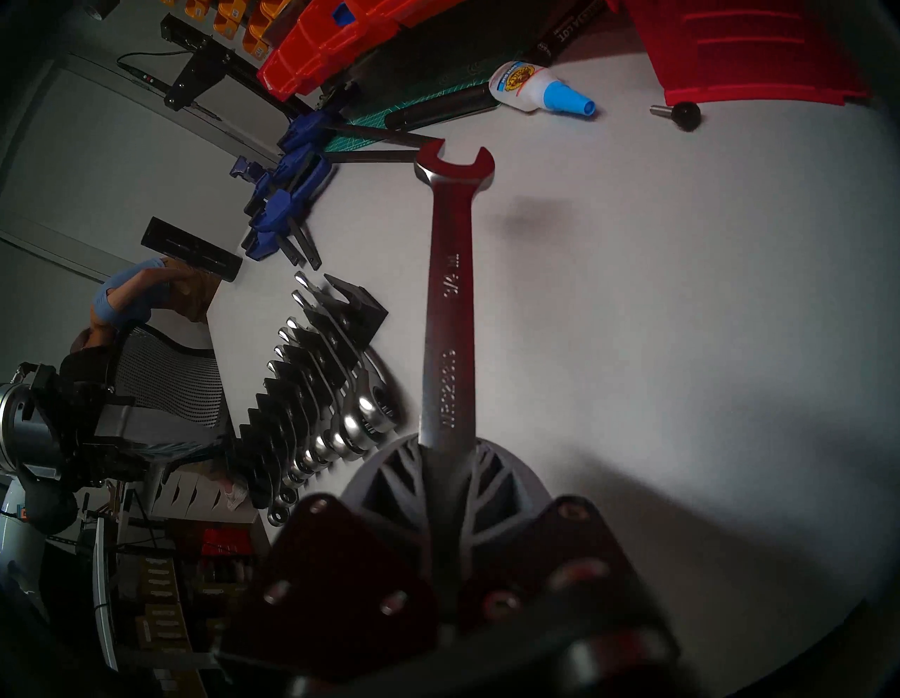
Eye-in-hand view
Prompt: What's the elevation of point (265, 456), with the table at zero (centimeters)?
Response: 2.2

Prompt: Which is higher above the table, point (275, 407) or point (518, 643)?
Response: point (518, 643)

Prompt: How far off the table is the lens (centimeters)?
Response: 15.4

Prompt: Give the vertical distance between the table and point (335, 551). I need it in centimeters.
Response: 11.3

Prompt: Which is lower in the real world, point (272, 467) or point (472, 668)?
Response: point (272, 467)

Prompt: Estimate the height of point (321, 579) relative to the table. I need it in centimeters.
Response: 11.7

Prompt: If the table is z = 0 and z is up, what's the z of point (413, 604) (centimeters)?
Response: 10.8

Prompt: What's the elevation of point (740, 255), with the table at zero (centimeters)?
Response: 0.0

